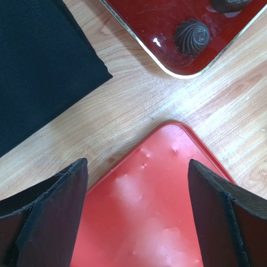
Give me the range from the camera to the dark swirl chocolate located at x=192, y=36. Measure in meters. Answer: Roughly 0.190 m.
What is the distance between the camera and pixel x=249, y=256? Measure in meters. Answer: 0.065 m.
How far does the camera sit from the red lid located at x=149, y=222? Measure in meters. Answer: I'd estimate 0.244 m.
